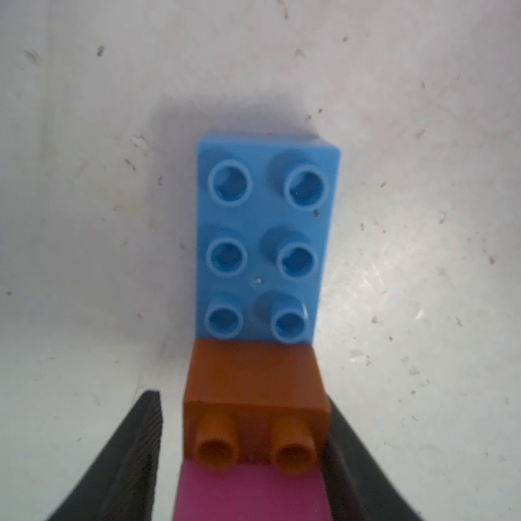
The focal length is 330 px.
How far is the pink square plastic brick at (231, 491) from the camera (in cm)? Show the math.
Physical span: about 3.1 cm
Endpoints: (178, 491), (326, 491)
Apparent span = 326 - 178 = 148 px
Depth = focal length * physical span / apparent span = 330 * 3.1 / 148 = 6.9 cm
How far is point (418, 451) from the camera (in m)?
0.125
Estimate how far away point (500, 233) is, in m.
0.097
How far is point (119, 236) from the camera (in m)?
0.099
